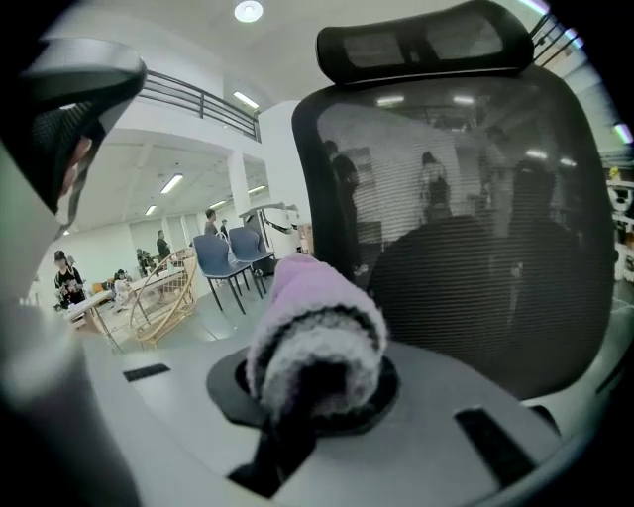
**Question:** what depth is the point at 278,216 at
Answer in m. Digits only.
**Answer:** 2.12

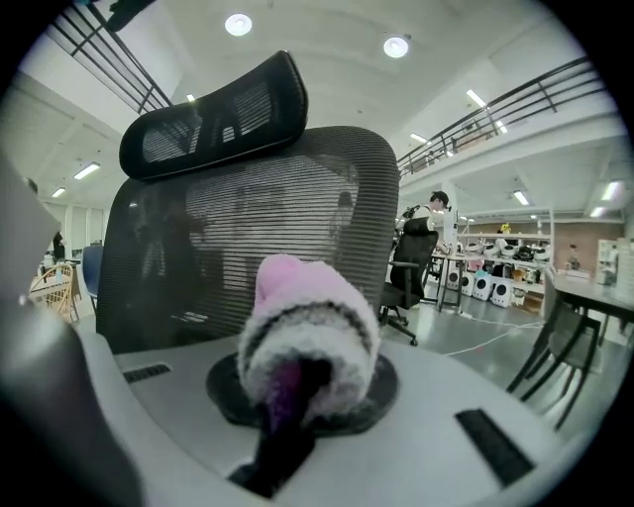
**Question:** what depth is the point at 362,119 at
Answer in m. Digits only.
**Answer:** 4.34

